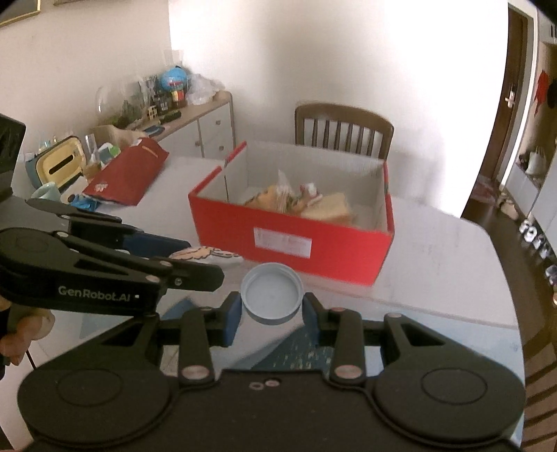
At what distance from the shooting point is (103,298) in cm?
8.8

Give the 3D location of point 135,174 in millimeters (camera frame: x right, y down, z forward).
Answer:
(-339, -156, 558)

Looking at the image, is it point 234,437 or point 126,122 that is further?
point 126,122

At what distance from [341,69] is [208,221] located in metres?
0.962

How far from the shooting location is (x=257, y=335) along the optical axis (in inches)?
12.03

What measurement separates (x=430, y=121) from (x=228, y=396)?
4.050 ft

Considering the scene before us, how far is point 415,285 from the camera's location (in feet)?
1.155

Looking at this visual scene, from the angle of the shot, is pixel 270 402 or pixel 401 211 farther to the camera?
pixel 401 211

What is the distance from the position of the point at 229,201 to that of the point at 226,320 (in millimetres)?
397

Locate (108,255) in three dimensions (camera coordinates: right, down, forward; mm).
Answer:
(-84, 9, 111)

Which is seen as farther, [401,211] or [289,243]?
[401,211]

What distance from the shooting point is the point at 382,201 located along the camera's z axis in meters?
0.373

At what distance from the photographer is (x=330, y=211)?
358 mm

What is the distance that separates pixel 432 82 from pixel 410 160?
0.398m

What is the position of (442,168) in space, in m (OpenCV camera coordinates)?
(0.811, -0.333, 1.019)

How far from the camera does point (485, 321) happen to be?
11.37 inches

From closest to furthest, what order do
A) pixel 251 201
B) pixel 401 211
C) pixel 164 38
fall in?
pixel 251 201, pixel 401 211, pixel 164 38

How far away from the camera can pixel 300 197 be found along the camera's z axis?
412 millimetres

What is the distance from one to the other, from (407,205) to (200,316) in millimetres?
529

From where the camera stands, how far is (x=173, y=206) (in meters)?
0.509

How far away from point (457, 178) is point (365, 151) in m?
0.500

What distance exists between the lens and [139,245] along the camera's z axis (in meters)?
0.172

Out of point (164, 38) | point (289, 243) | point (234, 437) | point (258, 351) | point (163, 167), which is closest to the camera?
point (234, 437)
